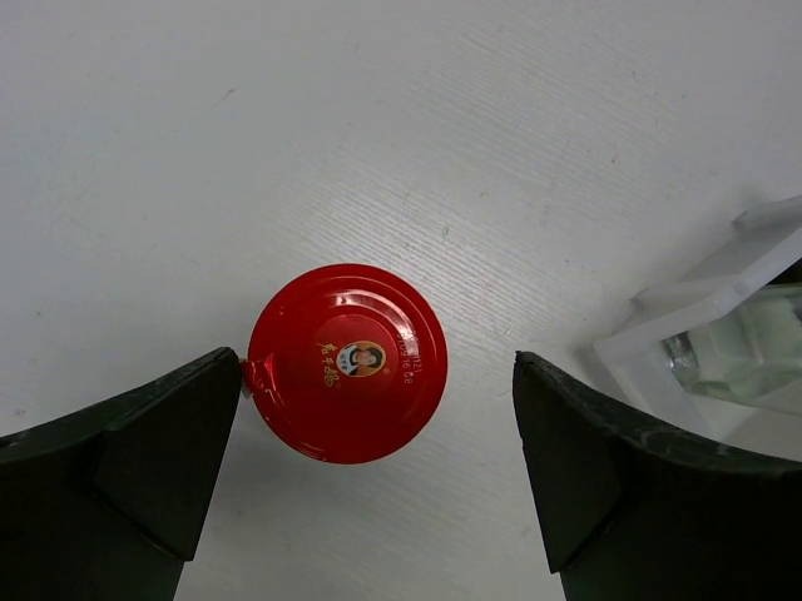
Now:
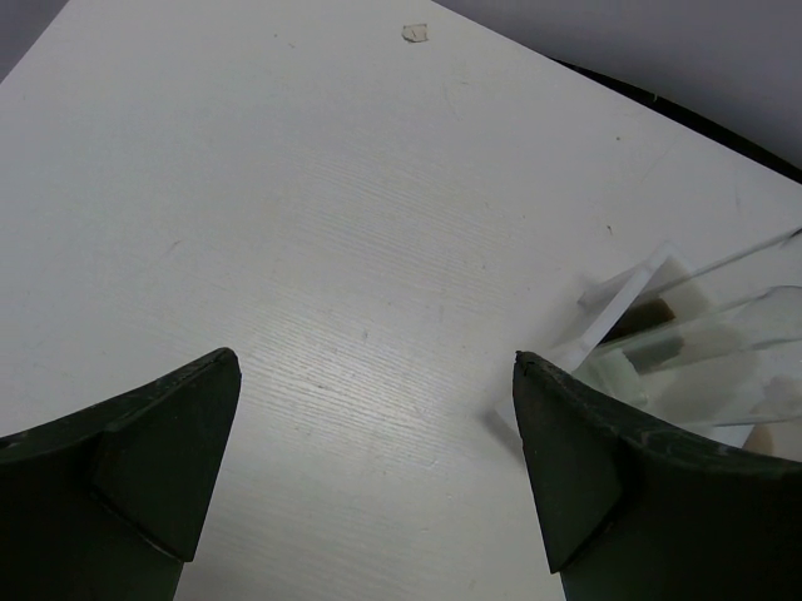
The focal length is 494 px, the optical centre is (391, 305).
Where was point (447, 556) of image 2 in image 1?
[503, 498]
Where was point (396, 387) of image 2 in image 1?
[475, 299]
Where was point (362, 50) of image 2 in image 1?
out of view
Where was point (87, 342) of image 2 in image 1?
[125, 201]
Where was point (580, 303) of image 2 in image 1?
[736, 225]
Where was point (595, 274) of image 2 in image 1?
[767, 188]
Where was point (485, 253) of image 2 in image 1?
[619, 142]
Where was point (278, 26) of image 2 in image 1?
out of view
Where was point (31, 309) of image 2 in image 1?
[67, 156]
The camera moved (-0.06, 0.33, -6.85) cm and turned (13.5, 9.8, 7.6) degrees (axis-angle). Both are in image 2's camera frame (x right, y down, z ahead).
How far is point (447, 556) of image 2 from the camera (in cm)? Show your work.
Same point in image 1: (503, 498)
Lens distortion: small
Corrected for the turn = (503, 498) rotated by (-13.5, -9.8, -7.6) degrees = (460, 626)
Disparity in y = 626 − 556 = 70 px
Pixels from centre = 626 − 305 = 321 px
Depth = (focal length × move down − pixels from centre × move ahead) ÷ disparity = (494 × 0.33 − 321 × (-6.85)) ÷ 70 = (163.02 − (-2198.85)) ÷ 70 = 2361.87 ÷ 70 = 33.7 cm
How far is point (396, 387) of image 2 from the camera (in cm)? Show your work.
Same point in image 1: (475, 299)
Lens distortion: small
Corrected for the turn = (475, 299) rotated by (-13.5, -9.8, -7.6) degrees = (397, 411)
Disparity in y = 411 − 387 = 24 px
Pixels from centre = 411 − 305 = 106 px
Depth = (focal length × move down − pixels from centre × move ahead) ÷ disparity = (494 × 0.33 − 106 × (-6.85)) ÷ 24 = (163.02 − (-726.1)) ÷ 24 = 889.12 ÷ 24 = 37.0 cm
